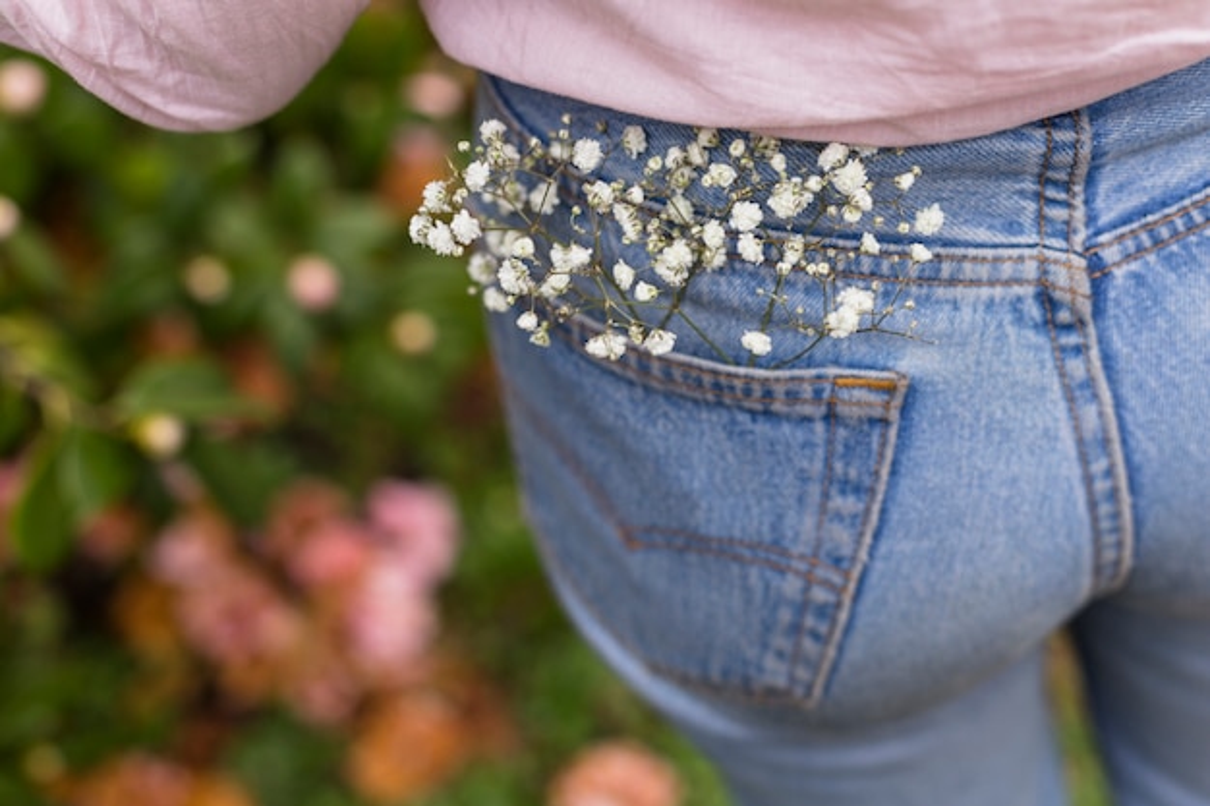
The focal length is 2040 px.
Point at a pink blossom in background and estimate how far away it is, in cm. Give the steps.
Location: (238, 617)
Endpoints: (178, 604), (302, 631)
Apparent span = sqrt((302 - 178)**2 + (631 - 604)**2) = 127 px
Actual span ~ 7.8 cm
Depth = focal length * actual span / apparent span = 2040 * 7.8 / 127 = 125.3 cm
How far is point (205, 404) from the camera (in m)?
1.038
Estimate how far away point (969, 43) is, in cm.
57.5
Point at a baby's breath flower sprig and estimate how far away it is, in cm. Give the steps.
Location: (669, 236)
Endpoints: (414, 221), (928, 252)
Apparent span = sqrt((928 - 414)**2 + (252 - 221)**2) = 515 px
Actual span ~ 15.8 cm
Depth = focal length * actual span / apparent span = 2040 * 15.8 / 515 = 62.6 cm
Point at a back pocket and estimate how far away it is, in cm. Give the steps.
Location: (706, 503)
Endpoints: (501, 368), (849, 600)
Apparent span = sqrt((849 - 501)**2 + (600 - 368)**2) = 418 px
Actual span ~ 13.9 cm
Depth = focal length * actual span / apparent span = 2040 * 13.9 / 418 = 67.8 cm
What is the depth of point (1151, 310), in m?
0.611
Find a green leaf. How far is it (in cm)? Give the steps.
Location: (182, 393)
Endpoints: (122, 387), (259, 406)
Apparent span = sqrt((259 - 122)**2 + (406 - 387)**2) = 138 px
Actual span ~ 7.2 cm
Depth = focal length * actual span / apparent span = 2040 * 7.2 / 138 = 106.4 cm
